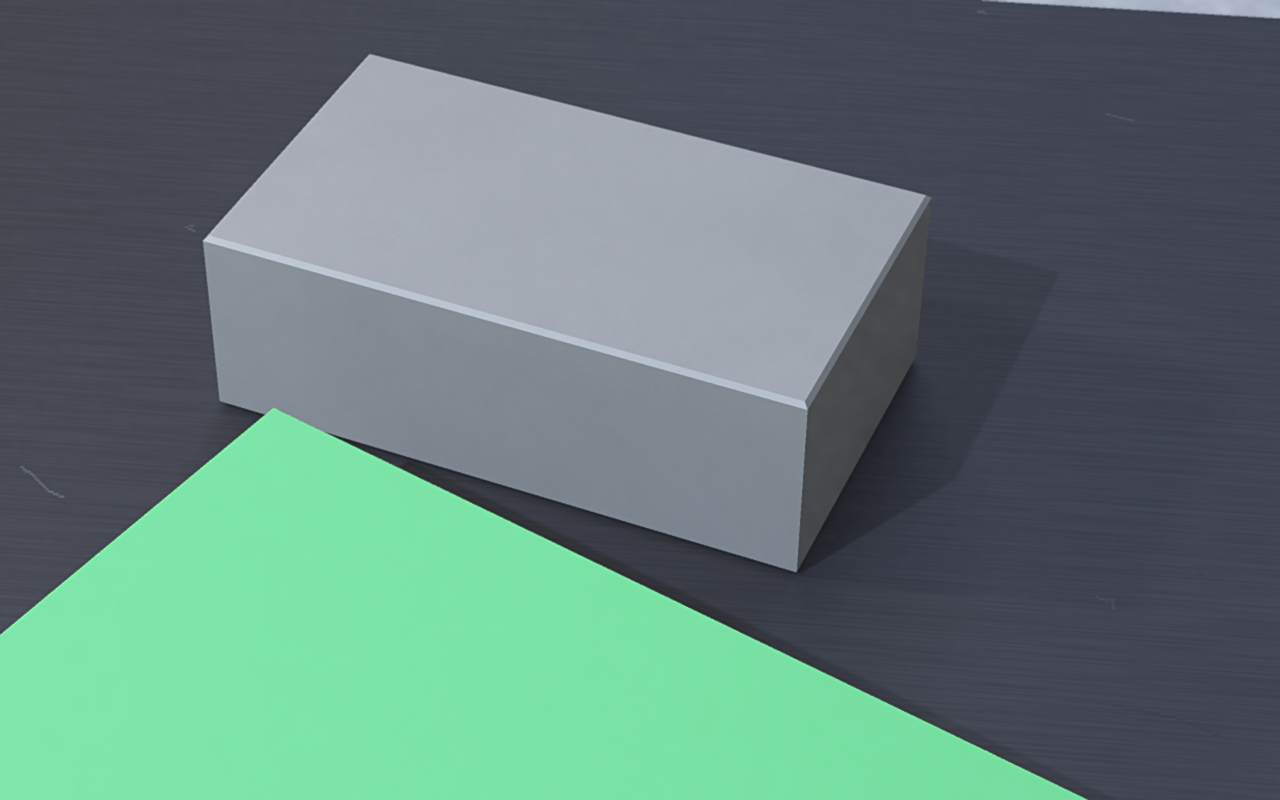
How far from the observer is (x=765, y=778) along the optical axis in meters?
0.395

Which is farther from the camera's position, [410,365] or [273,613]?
[410,365]

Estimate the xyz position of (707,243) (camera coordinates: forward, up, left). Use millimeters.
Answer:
(473, 25, -11)

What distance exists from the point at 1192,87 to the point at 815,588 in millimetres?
164

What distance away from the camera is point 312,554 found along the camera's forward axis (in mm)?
427

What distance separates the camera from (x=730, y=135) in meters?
0.558

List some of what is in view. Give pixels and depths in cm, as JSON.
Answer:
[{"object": "box", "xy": [572, 305], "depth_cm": 46.0}]

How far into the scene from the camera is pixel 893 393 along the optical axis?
498mm

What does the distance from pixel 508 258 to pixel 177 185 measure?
10.0 cm

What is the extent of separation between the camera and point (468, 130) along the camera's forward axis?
0.496 meters

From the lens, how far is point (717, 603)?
0.460 m

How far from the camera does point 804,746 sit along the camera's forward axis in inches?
15.73

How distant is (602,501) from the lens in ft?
1.551

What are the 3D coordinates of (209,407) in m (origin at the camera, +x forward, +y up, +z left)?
(0.495, -0.001, 0.073)

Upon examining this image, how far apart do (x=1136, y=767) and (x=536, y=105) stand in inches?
6.13

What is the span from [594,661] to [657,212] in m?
0.096

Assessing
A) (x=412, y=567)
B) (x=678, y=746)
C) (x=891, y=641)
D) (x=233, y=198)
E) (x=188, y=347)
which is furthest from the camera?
(x=233, y=198)

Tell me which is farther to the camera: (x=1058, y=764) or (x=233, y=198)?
(x=233, y=198)
